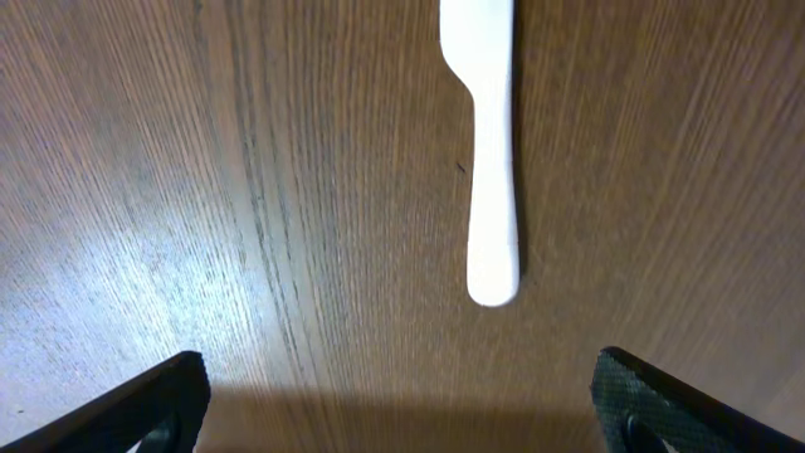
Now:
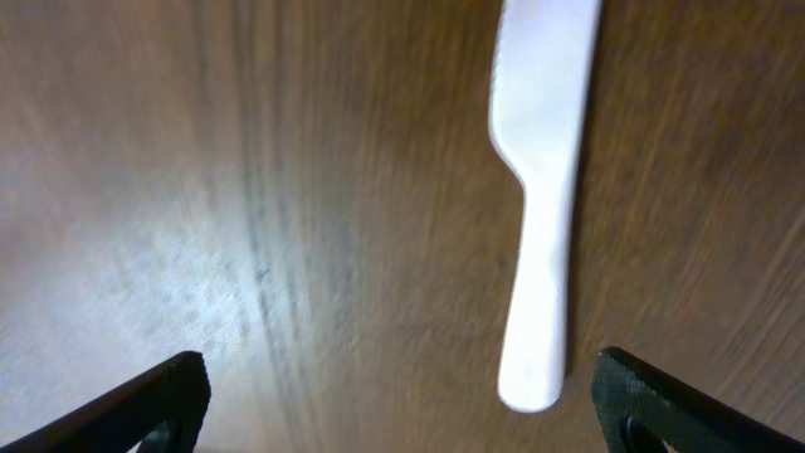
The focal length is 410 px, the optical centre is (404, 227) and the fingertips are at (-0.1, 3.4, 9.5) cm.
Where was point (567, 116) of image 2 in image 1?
[502, 37]
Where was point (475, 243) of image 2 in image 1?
[437, 155]
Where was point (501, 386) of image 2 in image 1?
[469, 288]
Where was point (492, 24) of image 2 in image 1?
out of view
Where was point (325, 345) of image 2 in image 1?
[315, 263]
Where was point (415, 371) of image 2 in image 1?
[395, 282]
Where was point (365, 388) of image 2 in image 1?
[353, 303]
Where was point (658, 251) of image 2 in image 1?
[585, 151]
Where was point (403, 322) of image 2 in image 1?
[382, 235]
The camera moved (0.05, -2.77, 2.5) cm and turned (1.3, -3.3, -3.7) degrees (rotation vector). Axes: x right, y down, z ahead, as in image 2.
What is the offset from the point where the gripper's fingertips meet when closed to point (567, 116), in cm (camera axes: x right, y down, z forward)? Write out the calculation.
Match in image 1: (502, 37)
Lens distortion: small
Without the rotation = (502, 37) rotated by (-1.3, 3.3, 3.7) degrees = (538, 53)
Disparity in y = 53 - 116 = -63 px
Pixels from centre = 53 - 227 = -174 px
Depth = (focal length * move down - pixels from centre * move ahead) / disparity = (410 * (-2.77) - (-174) * 2.5) / (-63) = (-1135.7 - (-435)) / (-63) = -700.7 / (-63) = 11.1 cm
Right of the camera = (x - centre x) * depth / focal length = (567 - 404) * 11.1 / 410 = 4.4 cm
Down from the camera = (y - centre y) * depth / focal length = (116 - 227) * 11.1 / 410 = -3.0 cm
Offset = (right, down, depth) - fingertips = (4.4, -3.0, 11.1) - (-0.1, 3.4, 9.5) = (4.5, -6.4, 1.6) cm
Between the fingers? no
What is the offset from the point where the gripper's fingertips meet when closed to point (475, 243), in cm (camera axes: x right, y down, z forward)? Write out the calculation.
Match in image 1: (437, 155)
Lens distortion: small
Without the rotation = (437, 155) rotated by (-1.3, 3.3, 3.7) degrees = (465, 167)
Disparity in y = 167 - 243 = -76 px
Pixels from centre = 167 - 227 = -60 px
Depth = (focal length * move down - pixels from centre * move ahead) / disparity = (410 * (-2.77) - (-60) * 2.5) / (-76) = (-1135.7 - (-150)) / (-76) = -985.7 / (-76) = 13.0 cm
Right of the camera = (x - centre x) * depth / focal length = (475 - 404) * 13.0 / 410 = 2.3 cm
Down from the camera = (y - centre y) * depth / focal length = (243 - 227) * 13.0 / 410 = 0.5 cm
Offset = (right, down, depth) - fingertips = (2.3, 0.5, 13.0) - (-0.1, 3.4, 9.5) = (2.4, -2.9, 3.5) cm
Between the fingers? no
